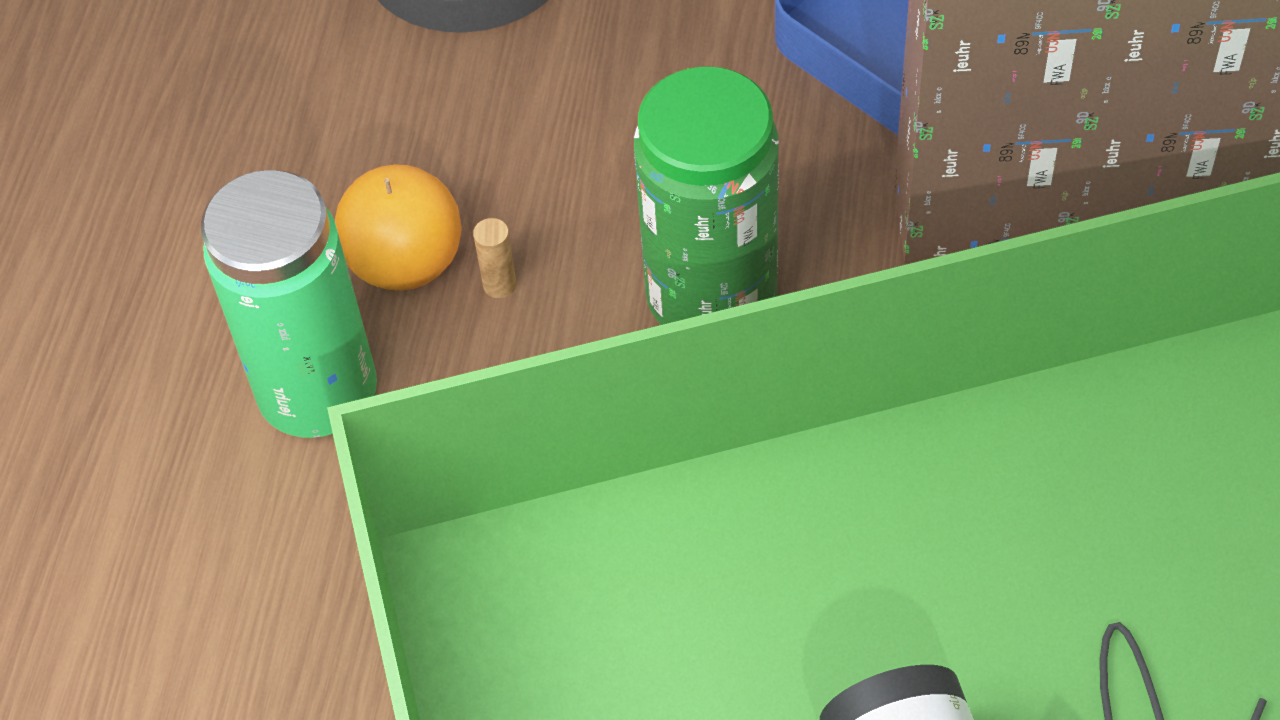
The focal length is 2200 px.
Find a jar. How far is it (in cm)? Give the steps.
Pixel: (287, 299)
Edge pixels: (226, 320), (352, 286)
Apparent span = √((352 − 226)² + (320 − 286)²) = 131 px
Real span ≈ 6.1 cm
Distance from the camera = focal length × real span / apparent span = 2200 × 6.1 / 131 = 102.4 cm
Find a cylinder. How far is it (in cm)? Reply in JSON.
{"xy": [495, 257], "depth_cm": 114.3}
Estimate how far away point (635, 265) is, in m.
1.181
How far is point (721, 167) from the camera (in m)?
1.028
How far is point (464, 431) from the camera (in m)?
1.034
